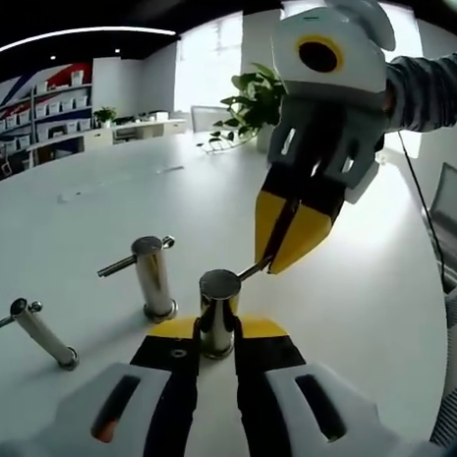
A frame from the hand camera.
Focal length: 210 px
**Quick check: width of the metal pin at <219, 285>? Tell me briefly.**
Maybe 0.017 m.

